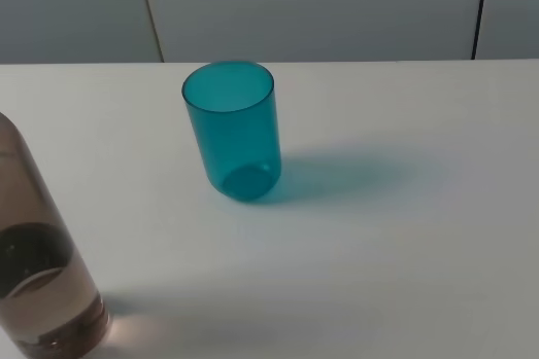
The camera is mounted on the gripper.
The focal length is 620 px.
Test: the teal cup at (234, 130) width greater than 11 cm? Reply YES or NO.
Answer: NO
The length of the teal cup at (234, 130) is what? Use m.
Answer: around 0.113 m
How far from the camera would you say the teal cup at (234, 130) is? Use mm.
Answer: around 473 mm
